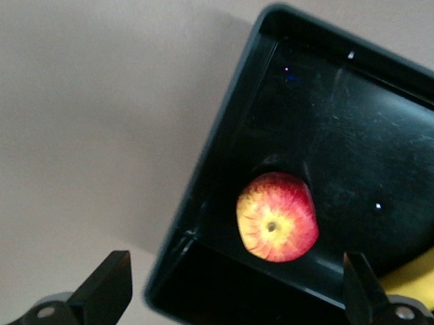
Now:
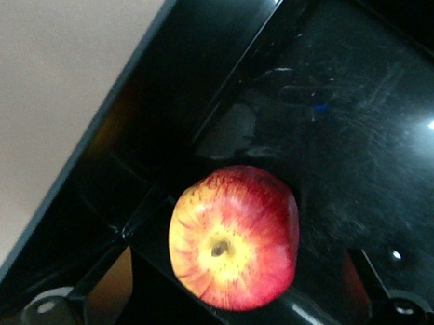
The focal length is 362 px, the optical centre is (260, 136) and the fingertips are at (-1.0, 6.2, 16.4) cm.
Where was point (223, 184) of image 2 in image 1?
[265, 188]
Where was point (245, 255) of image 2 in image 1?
[288, 226]
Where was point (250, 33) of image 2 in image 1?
[255, 87]
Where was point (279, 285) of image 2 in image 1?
[312, 239]
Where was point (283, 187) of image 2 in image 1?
[298, 180]
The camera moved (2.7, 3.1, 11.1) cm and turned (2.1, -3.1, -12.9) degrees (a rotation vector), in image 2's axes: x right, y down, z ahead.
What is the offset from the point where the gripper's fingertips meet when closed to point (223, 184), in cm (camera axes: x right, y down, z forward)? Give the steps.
Same point in image 1: (265, 188)
Lens distortion: small
Without the rotation = (265, 188) rotated by (-2.1, 3.1, 12.9) degrees = (271, 204)
Shift in x = 271 - 223 = 48 px
Pixels from centre = 271 - 260 = 11 px
Depth = (focal length × move right - pixels from centre × move ahead) / shift = (362 × 2.7 - 11 × 11.1) / 48 = (977.4 - 122.1) / 48 = 855.3 / 48 = 17.8 cm
Right of the camera = (x - centre x) × depth / focal length = (223 - 260) × 17.8 / 362 = -1.8 cm
Down from the camera = (y - centre y) × depth / focal length = (184 - 136) × 17.8 / 362 = 2.4 cm
Offset = (right, down, depth) - fingertips = (-1.8, 2.4, 17.8) - (-1.0, 6.2, 16.4) = (-0.8, -3.8, 1.4) cm
If I closed now, would that point be between the fingertips? no
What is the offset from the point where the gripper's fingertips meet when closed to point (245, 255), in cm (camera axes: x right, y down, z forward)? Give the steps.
Same point in image 1: (288, 226)
Lens distortion: small
Without the rotation = (288, 226) rotated by (-2.1, 3.1, 12.9) degrees = (285, 247)
Shift in x = 285 - 245 = 40 px
Pixels from centre = 285 - 260 = 25 px
Depth = (focal length × move right - pixels from centre × move ahead) / shift = (362 × 2.7 - 25 × 11.1) / 40 = (977.4 - 277.5) / 40 = 699.9 / 40 = 17.5 cm
Right of the camera = (x - centre x) × depth / focal length = (245 - 260) × 17.5 / 362 = -0.7 cm
Down from the camera = (y - centre y) × depth / focal length = (255 - 136) × 17.5 / 362 = 5.8 cm
Offset = (right, down, depth) - fingertips = (-0.7, 5.8, 17.5) - (-1.0, 6.2, 16.4) = (0.3, -0.4, 1.1) cm
If I closed now, would that point be between the fingertips? maybe
